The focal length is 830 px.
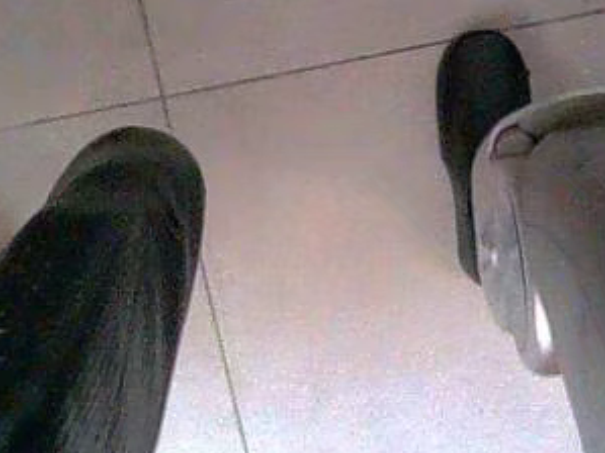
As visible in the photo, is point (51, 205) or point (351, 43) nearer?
point (51, 205)

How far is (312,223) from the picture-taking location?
0.641 meters

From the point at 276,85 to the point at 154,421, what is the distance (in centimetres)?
54.2

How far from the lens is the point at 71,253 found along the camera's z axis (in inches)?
2.90

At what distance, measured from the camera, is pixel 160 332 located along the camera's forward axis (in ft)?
0.280

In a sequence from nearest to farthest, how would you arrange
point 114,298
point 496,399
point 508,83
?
1. point 114,298
2. point 508,83
3. point 496,399

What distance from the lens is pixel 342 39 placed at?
597 millimetres

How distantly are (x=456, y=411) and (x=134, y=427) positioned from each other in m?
0.623

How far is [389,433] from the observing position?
68.5 centimetres

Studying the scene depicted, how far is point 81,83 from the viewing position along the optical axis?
63.3 centimetres

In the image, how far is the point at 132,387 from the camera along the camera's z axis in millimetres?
76

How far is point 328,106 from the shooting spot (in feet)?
2.013

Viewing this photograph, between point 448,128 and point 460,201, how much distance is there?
56 millimetres

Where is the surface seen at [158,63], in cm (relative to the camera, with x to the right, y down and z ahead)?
(-10.7, -12.3, 62.1)

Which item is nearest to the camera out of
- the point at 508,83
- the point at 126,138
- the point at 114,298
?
the point at 114,298

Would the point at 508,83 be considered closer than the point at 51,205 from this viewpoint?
No

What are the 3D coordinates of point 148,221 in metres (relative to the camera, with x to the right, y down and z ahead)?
(-0.015, -0.001, 0.083)

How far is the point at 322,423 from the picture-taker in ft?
2.260

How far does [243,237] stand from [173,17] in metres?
0.176

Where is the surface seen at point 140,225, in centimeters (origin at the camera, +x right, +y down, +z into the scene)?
(-1.5, 0.0, 8.1)

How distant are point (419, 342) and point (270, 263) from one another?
0.133m

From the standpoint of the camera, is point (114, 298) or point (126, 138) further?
point (126, 138)

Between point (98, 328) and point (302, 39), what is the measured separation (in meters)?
0.552
